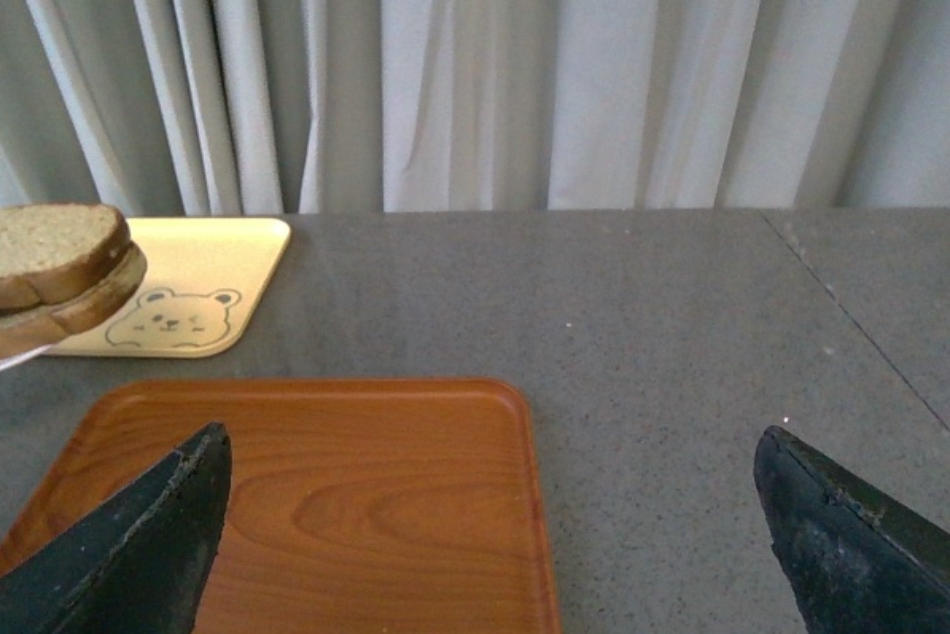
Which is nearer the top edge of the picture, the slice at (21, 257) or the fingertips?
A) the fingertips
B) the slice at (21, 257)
B
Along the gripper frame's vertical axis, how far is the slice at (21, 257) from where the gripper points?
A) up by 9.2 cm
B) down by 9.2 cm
B
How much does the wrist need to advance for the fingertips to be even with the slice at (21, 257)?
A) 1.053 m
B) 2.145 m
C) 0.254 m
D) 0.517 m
C
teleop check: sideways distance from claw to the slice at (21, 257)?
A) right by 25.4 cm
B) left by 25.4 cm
B
